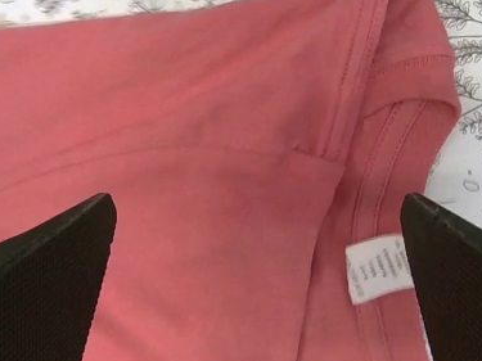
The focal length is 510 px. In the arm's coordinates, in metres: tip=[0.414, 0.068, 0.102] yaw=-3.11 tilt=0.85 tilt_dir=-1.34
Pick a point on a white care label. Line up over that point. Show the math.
White care label: pixel (377, 261)
Going straight down, the gripper lands at: (301, 172)
Offset right in the image ≈ 0.036 m
Offset up in the image ≈ -0.040 m
Image right, in the arm's axes = (cos(yaw), sin(yaw)) = (cos(-3.11), sin(-3.11)) = (-1.000, -0.032)
Image up, in the arm's axes = (-sin(yaw), cos(yaw)) = (0.032, -1.000)
Move = offset right · image right + offset up · image up = 0.036 · (-1.000, -0.032) + (-0.040) · (0.032, -1.000) = (-0.037, 0.039) m
New position = tip + move = (0.414, 0.068) + (-0.037, 0.039) = (0.377, 0.107) m
Length of the move = √((-0.037)² + 0.039²) = 0.054 m
Lined up before moving (within 0.02 m)? 0.054 ≥ 0.02, so no
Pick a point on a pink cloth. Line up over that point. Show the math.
Pink cloth: pixel (258, 134)
Going straight down, the gripper lands at: (301, 172)
Offset right in the image ≈ -0.020 m
Offset up in the image ≈ 0.019 m
Image right, in the arm's axes = (cos(yaw), sin(yaw)) = (cos(-3.11), sin(-3.11)) = (-1.000, -0.032)
Image up, in the arm's axes = (-sin(yaw), cos(yaw)) = (0.032, -1.000)
Move = offset right · image right + offset up · image up = -0.020 · (-1.000, -0.032) + 0.019 · (0.032, -1.000) = (0.021, -0.018) m
New position = tip + move = (0.414, 0.068) + (0.021, -0.018) = (0.435, 0.050) m
Length of the move = √(0.021² + (-0.018)²) = 0.028 m
Lined up before moving (within 0.02 m)? 0.028 ≥ 0.02, so no
